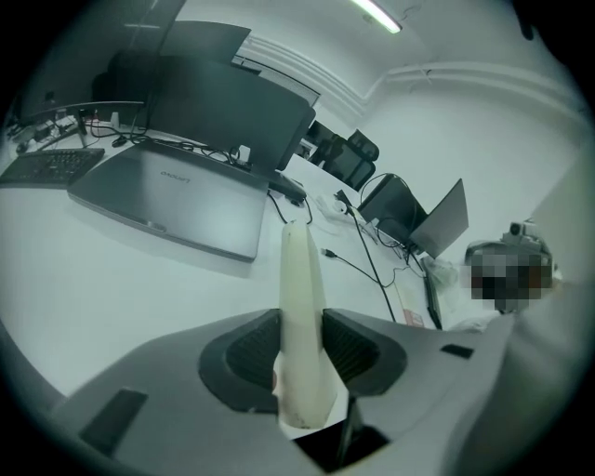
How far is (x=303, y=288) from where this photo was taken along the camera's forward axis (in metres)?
0.104

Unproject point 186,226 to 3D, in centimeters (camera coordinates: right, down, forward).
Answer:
(-15.2, -1.6, 16.0)

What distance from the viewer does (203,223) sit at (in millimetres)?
178

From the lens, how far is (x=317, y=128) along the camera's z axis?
96.49 inches

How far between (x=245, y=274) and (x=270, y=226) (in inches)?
4.86

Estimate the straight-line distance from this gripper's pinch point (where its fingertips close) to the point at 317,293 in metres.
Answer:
0.011

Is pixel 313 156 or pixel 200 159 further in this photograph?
pixel 313 156

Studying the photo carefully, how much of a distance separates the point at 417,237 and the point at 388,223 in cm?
16.9

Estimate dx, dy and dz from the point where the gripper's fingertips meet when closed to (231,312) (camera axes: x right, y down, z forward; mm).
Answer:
(-88, 35, 35)

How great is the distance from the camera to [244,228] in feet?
0.700

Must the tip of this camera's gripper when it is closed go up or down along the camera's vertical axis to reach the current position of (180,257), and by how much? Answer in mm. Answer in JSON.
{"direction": "up", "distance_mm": 28}

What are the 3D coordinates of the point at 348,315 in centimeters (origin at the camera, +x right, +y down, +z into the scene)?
(3.5, 5.4, 8.8)

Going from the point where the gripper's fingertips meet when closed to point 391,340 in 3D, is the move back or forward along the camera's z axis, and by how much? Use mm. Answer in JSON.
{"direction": "back", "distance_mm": 65}

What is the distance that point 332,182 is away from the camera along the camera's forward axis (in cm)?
88.4

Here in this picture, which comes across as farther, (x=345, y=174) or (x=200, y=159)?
(x=345, y=174)

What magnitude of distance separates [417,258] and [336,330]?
120.2cm

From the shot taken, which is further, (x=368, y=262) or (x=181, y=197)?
(x=368, y=262)

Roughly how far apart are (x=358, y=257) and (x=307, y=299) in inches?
13.45

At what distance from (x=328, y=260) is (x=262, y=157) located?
14.57 inches

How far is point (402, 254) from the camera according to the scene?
69.8 centimetres

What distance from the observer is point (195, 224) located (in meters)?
0.170

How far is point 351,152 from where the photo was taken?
111.1 cm

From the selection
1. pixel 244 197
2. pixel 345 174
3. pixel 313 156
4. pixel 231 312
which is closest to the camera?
pixel 231 312

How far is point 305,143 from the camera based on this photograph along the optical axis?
241.4 centimetres

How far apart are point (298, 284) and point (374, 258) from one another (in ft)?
1.450

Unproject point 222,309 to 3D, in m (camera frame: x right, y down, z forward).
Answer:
(-0.089, 0.084, 0.143)

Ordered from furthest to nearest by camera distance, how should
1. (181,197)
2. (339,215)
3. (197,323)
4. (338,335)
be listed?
(339,215), (181,197), (197,323), (338,335)
